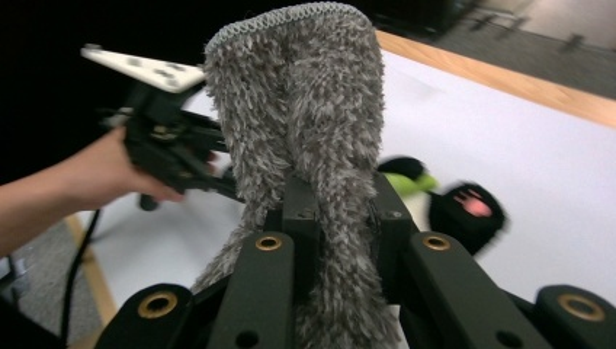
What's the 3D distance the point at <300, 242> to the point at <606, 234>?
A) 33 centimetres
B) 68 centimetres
A
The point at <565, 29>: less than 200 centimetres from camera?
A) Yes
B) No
A
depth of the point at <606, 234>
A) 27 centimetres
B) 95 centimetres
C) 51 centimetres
A
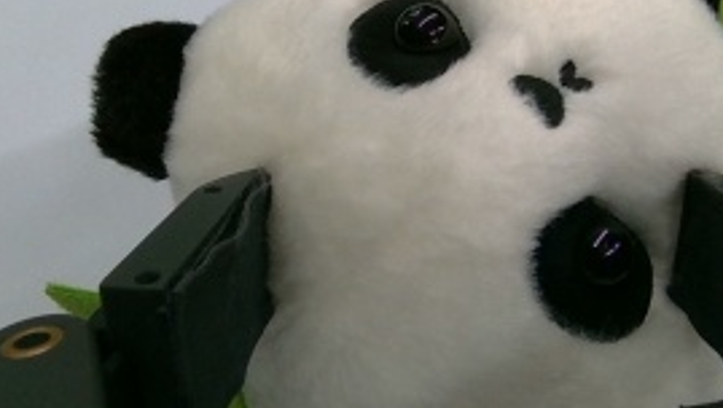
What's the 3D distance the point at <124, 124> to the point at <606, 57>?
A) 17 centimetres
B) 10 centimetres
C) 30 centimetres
B
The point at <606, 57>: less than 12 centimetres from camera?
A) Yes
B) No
A
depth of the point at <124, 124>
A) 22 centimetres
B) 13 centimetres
B
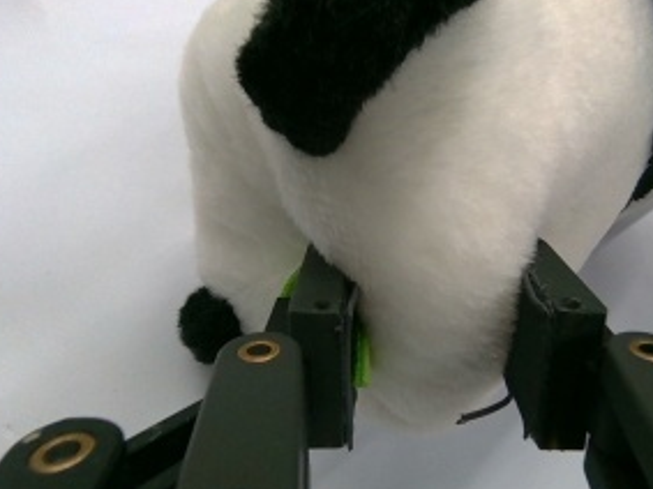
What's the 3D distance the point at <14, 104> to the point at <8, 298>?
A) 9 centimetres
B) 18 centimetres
A
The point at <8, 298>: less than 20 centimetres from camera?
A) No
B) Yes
B
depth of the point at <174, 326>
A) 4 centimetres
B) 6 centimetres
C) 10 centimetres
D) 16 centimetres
D
